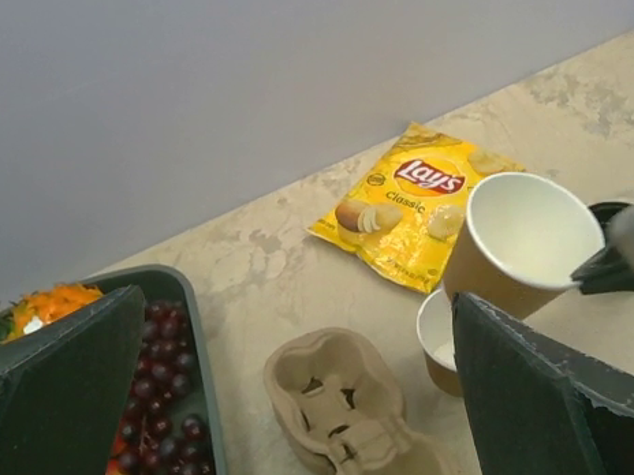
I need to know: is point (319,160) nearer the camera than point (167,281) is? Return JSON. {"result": false}
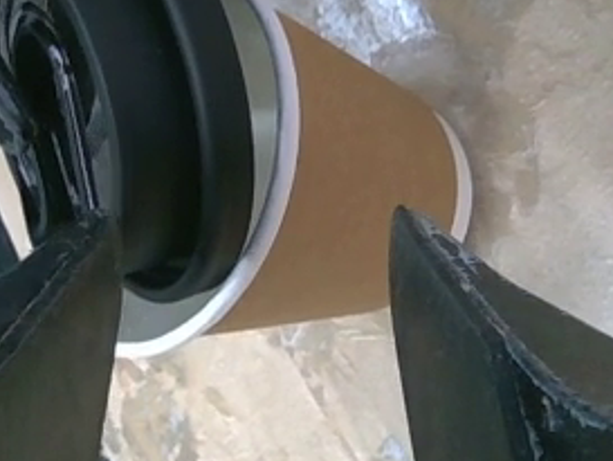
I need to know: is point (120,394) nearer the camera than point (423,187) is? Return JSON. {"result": false}
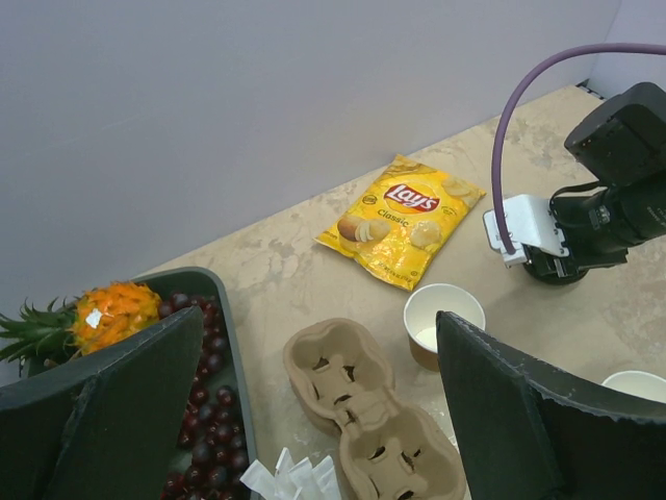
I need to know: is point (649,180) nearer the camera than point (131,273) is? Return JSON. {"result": true}
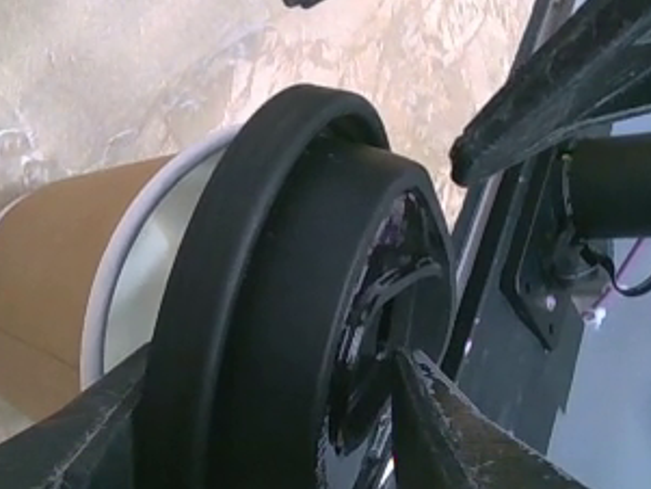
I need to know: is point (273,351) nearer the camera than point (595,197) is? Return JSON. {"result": true}
